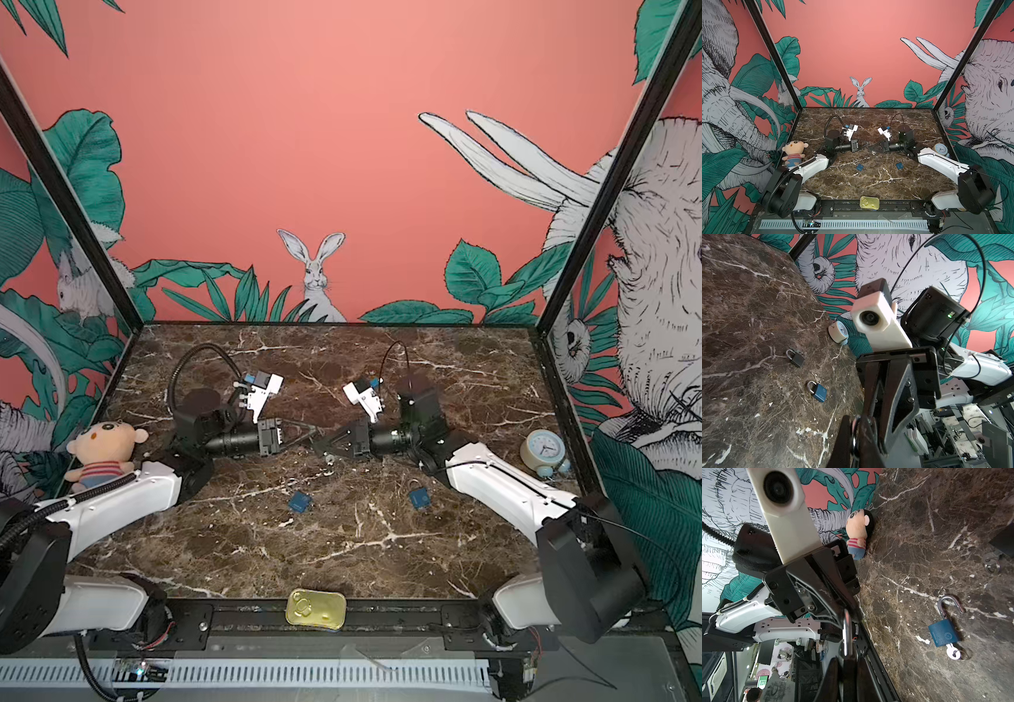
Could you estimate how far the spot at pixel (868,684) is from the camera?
About 6.5 cm
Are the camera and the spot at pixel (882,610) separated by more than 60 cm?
No
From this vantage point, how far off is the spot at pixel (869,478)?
About 58.3 cm
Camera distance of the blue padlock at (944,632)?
About 23.0 cm
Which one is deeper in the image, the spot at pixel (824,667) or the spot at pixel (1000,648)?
The spot at pixel (824,667)
